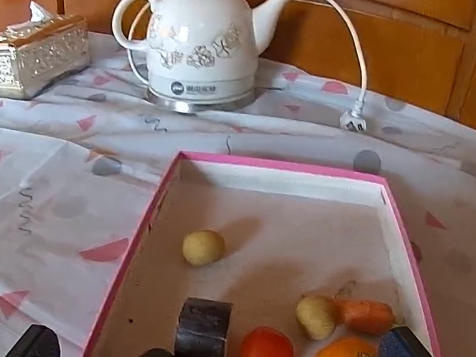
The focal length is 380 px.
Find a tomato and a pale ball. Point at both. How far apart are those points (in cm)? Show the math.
Tomato: at (267, 352), depth ≈ 18.9 cm
Pale ball: at (203, 247), depth ≈ 25.4 cm
Offset across the image ≈ 6.1 cm
Depth offset = 25.4 - 18.9 = 6.5 cm
Total distance = √(offset across the image² + depth offset²) = √(6.1² + 6.5²) = 8.9 cm
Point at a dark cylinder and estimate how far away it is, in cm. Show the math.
Pixel: (203, 333)
Edges: (176, 329), (227, 337)
Size in the image = √((227 - 176)² + (337 - 329)²) = 52 px
True size ≈ 2.6 cm
Distance from the camera = focal length · true size / size in the image = 380 · 2.6 / 52 = 19.0 cm
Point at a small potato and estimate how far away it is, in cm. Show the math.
Pixel: (315, 317)
Edges: (301, 327), (333, 304)
Size in the image = √((333 - 301)² + (327 - 304)²) = 39 px
True size ≈ 2.2 cm
Distance from the camera = focal length · true size / size in the image = 380 · 2.2 / 39 = 21.4 cm
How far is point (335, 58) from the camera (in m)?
0.51
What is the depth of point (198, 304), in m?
0.20
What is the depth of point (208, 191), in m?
0.33
